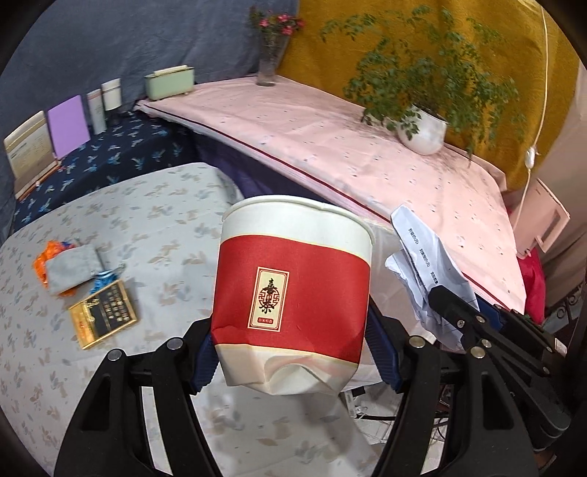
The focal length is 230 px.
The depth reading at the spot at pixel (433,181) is 19 inches.
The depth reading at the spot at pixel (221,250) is 4 inches.
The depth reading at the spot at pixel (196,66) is 29 inches.
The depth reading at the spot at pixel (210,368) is 3 inches.
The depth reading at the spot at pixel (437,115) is 21 inches.
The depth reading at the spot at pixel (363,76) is 20 inches.
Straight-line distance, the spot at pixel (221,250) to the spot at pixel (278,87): 41 inches.
